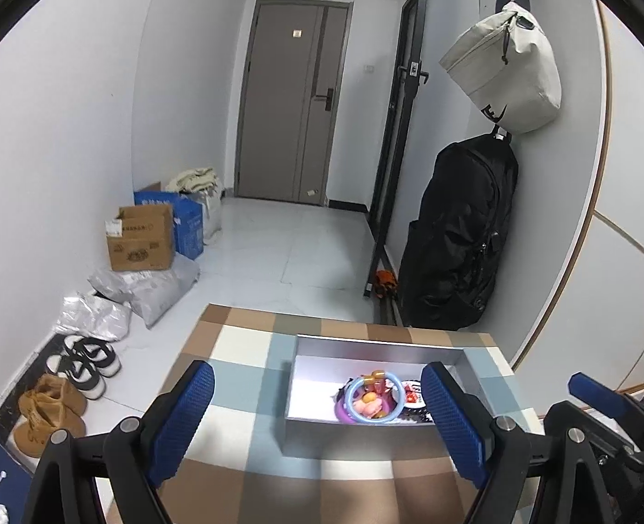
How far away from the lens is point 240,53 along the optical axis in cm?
188.0

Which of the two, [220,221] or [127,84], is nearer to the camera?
[127,84]

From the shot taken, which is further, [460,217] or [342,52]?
[342,52]

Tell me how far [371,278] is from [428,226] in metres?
0.613

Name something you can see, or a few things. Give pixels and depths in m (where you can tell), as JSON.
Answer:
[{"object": "blue ring bracelet", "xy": [371, 403]}, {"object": "checked counter", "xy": [234, 373], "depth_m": 0.271}]

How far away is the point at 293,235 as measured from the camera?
1793 millimetres

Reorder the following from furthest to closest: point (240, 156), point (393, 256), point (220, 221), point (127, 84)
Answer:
point (240, 156) → point (220, 221) → point (393, 256) → point (127, 84)

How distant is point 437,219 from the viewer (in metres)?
0.561

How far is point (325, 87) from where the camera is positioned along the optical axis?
2.061 m

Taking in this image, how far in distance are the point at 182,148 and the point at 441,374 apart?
5.908ft

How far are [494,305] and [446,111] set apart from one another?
735 mm

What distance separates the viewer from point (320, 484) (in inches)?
6.89

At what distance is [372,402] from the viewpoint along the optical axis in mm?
241

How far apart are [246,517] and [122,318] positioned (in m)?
0.924

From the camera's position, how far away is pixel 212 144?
6.426 feet

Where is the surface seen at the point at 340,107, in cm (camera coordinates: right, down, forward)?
(16.2, -130.8, 214.2)

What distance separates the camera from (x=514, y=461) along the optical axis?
4.5cm

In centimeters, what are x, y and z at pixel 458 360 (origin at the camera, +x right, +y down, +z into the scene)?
(14.8, 10.2, 26.4)
